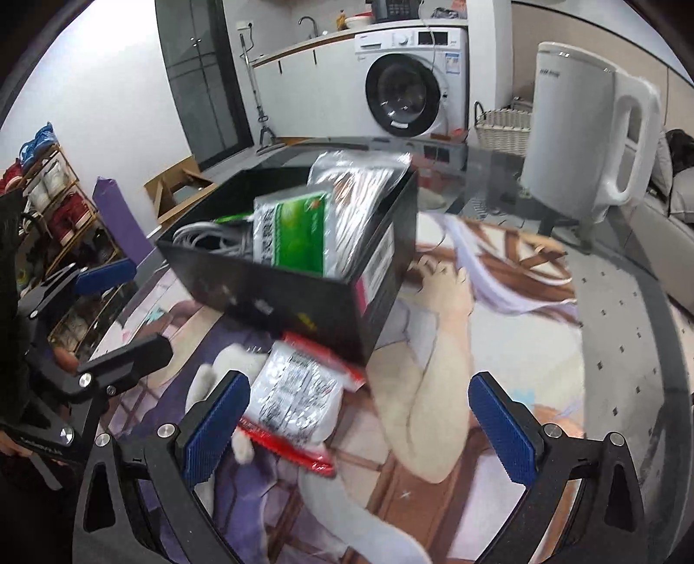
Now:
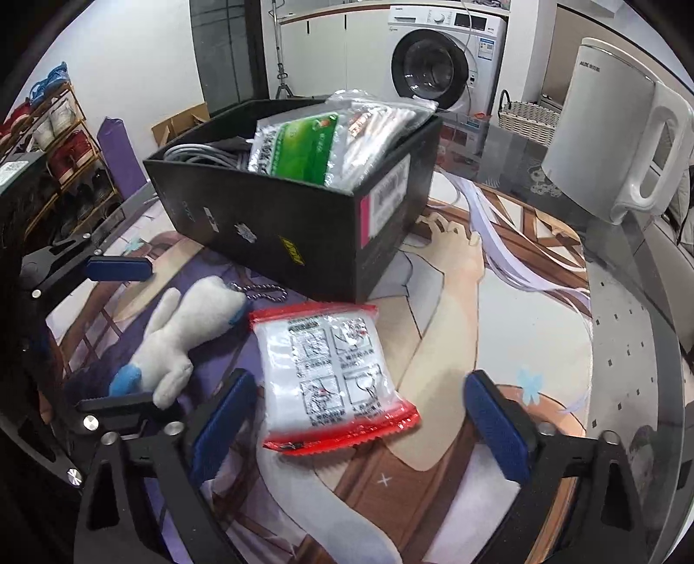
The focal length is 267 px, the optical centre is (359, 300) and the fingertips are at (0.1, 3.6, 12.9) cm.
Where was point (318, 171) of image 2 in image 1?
[316, 251]
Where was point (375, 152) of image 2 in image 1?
[362, 220]
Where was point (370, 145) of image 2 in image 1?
[357, 214]
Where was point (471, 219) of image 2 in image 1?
[457, 256]
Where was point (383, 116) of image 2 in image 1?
[364, 181]
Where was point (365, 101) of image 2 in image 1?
[347, 164]
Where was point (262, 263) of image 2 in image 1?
[280, 328]
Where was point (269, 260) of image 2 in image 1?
[286, 327]
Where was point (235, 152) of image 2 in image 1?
[238, 226]
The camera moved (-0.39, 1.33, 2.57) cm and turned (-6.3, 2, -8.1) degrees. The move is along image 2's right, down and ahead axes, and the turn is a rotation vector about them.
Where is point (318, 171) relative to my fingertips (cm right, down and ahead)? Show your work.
Match in image 1: (316, 251)
Lens distortion: too large to triangulate
Depth by eye: about 11.4 cm
Right of the camera: about -1.9 cm
Down from the camera: about -6.1 cm
From the fingertips = (right, down, depth) - fingertips = (-1.9, -6.1, 11.4) - (0.1, 3.6, 12.9) = (-2.0, -9.7, -1.5) cm
Between the fingers? no
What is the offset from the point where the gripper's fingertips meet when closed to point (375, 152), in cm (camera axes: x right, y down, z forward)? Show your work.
Match in image 1: (362, 220)
Lens distortion: too large to triangulate
Depth by eye: about 12.3 cm
Right of the camera: about 0.8 cm
Down from the camera: about -7.6 cm
From the fingertips = (right, down, depth) - fingertips = (0.8, -7.6, 12.3) - (0.1, 3.6, 12.9) = (0.7, -11.2, -0.6) cm
Between the fingers? no
